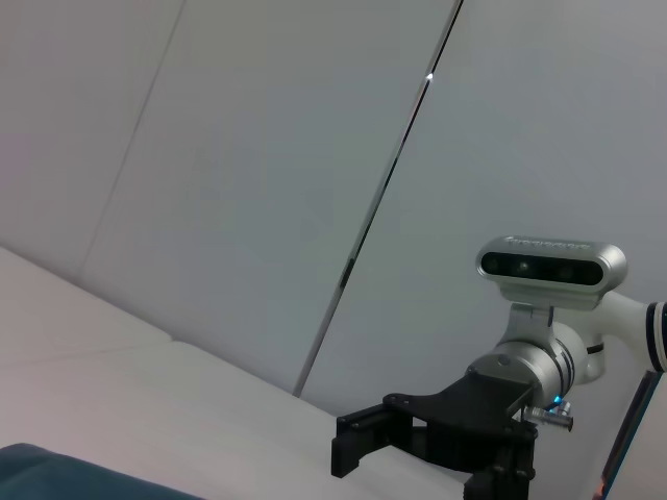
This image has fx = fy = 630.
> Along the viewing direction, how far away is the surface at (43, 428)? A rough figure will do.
20 inches
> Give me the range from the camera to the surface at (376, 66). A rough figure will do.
34 inches
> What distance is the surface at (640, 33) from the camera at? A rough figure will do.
31 inches
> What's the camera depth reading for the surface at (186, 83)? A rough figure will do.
37 inches
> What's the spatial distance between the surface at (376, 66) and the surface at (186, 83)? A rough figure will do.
11 inches
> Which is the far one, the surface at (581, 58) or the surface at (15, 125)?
The surface at (15, 125)
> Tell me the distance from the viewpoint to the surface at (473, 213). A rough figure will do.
32 inches
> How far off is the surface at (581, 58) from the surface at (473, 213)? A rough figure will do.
9 inches
